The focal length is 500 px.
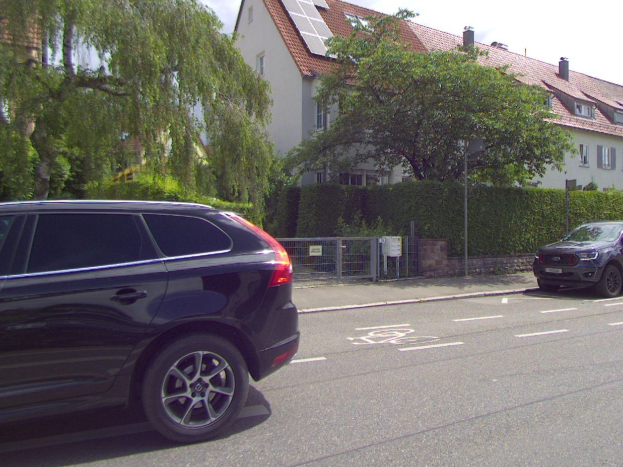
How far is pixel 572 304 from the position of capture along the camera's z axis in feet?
30.8

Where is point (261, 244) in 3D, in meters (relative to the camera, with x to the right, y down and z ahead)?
(-0.38, 0.08, 3.91)

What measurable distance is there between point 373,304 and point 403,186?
5440mm

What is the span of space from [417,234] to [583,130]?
25113 millimetres

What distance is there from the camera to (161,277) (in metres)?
3.53

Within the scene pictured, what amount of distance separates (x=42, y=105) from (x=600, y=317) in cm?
1079

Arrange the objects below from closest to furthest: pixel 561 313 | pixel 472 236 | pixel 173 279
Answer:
pixel 173 279 < pixel 561 313 < pixel 472 236

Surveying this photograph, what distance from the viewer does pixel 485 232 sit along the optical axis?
584 inches

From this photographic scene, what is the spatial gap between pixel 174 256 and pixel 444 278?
1030cm

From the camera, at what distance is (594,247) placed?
1095 centimetres

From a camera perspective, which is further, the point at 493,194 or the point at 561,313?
the point at 493,194

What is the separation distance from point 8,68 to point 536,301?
11.7 m

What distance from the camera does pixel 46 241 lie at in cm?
361

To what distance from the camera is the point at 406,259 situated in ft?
44.9

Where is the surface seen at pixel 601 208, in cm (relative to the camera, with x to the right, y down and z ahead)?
(1091, -91, 1788)

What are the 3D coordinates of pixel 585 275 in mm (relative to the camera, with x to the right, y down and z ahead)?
(6398, 951, 11178)

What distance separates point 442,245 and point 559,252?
10.4 ft

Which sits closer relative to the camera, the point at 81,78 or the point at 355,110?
the point at 81,78

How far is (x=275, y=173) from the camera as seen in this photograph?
17.9m

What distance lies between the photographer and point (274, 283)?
3852 mm

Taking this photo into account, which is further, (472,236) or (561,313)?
(472,236)

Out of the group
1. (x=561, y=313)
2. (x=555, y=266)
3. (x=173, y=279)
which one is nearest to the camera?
(x=173, y=279)

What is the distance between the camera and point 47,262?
361 cm
